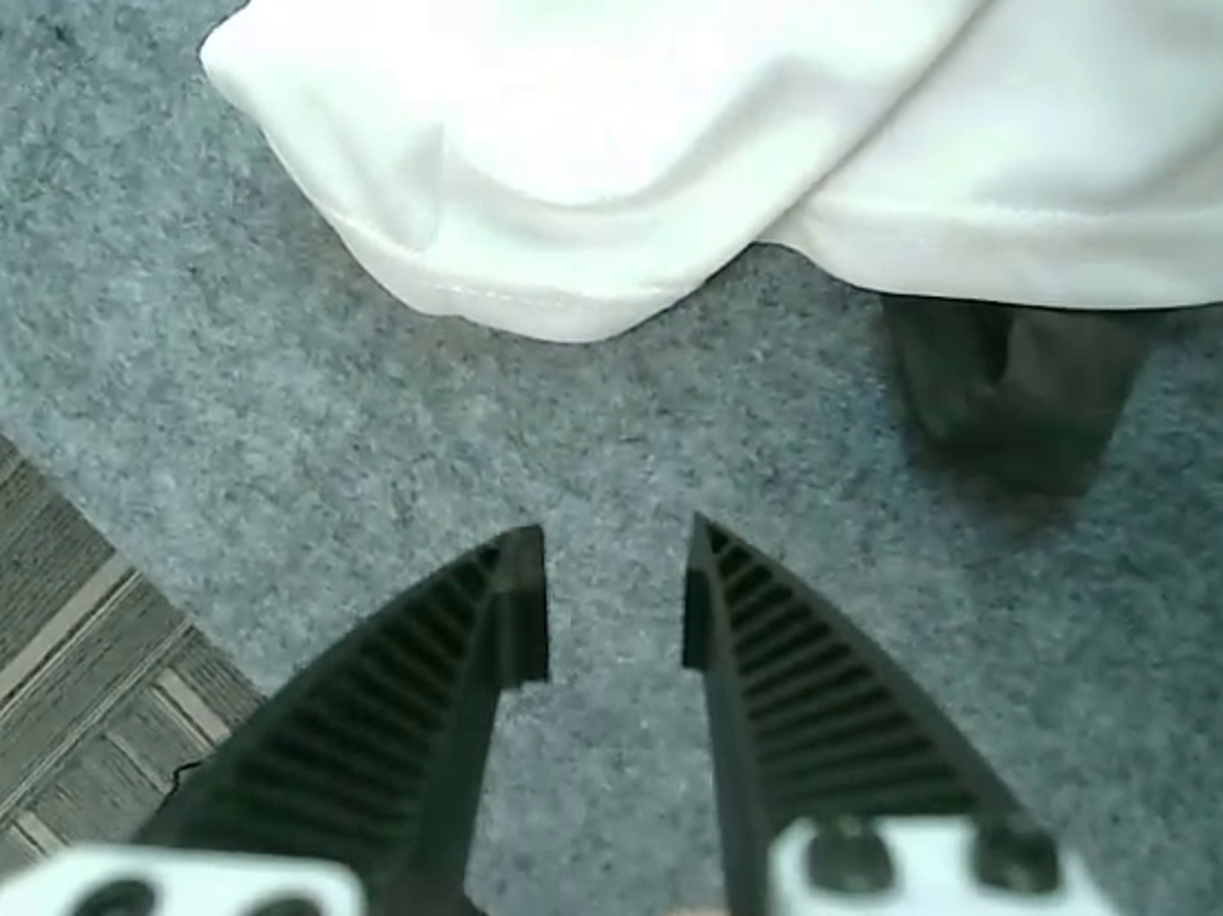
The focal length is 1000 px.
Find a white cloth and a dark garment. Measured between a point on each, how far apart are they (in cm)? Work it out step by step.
White cloth: at (553, 80), depth ≈ 17.0 cm
Dark garment: at (1016, 390), depth ≈ 18.3 cm
Offset in the image plane ≈ 9.9 cm
Depth offset = 18.3 - 17.0 = 1.3 cm
Distance = √(offset in the image plane² + depth offset²) = √(9.9² + 1.3²) = 10.0 cm
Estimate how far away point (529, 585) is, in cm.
12.2
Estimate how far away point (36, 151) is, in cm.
21.4
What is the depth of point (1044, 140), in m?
0.165
